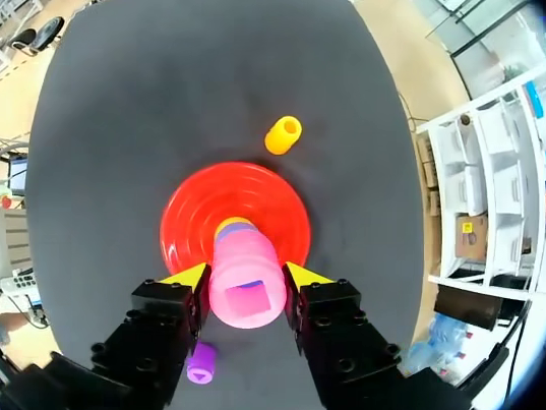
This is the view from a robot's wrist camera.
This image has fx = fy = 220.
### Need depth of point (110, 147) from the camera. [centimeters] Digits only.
21.2

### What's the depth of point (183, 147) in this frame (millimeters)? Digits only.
236

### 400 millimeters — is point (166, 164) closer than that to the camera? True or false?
True

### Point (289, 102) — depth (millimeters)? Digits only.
268

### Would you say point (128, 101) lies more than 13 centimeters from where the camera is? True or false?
True

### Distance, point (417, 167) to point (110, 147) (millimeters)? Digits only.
488

